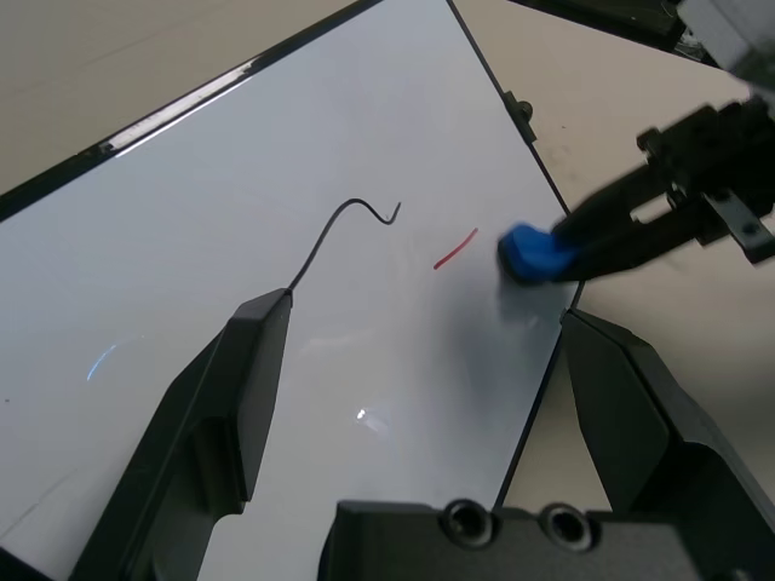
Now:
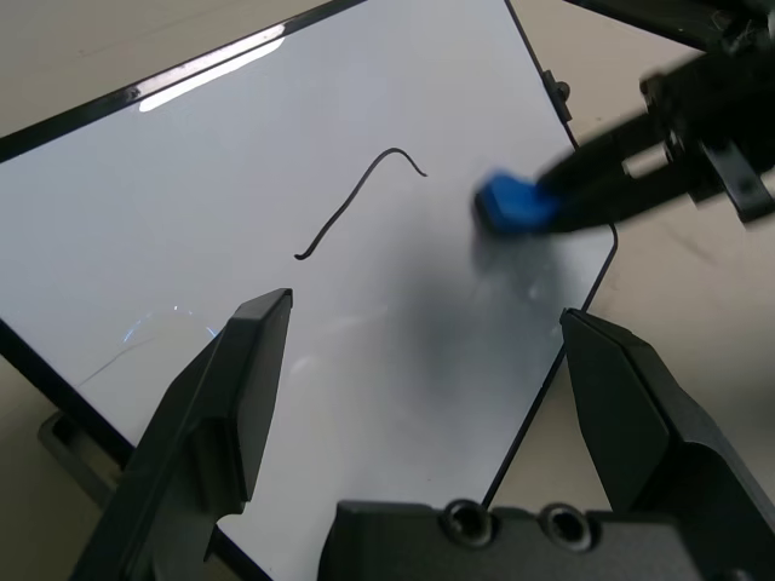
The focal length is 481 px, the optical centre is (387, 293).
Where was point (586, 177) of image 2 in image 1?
moved
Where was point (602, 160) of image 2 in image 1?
moved
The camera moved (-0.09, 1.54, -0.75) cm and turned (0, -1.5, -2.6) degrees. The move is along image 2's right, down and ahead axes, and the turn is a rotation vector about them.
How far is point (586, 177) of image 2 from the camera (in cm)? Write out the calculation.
Match in image 1: it moved, so can't triangulate
Estimated depth ≈ 24.3 cm
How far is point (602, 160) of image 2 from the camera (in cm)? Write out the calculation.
Match in image 1: it moved, so can't triangulate
Estimated depth ≈ 23.8 cm
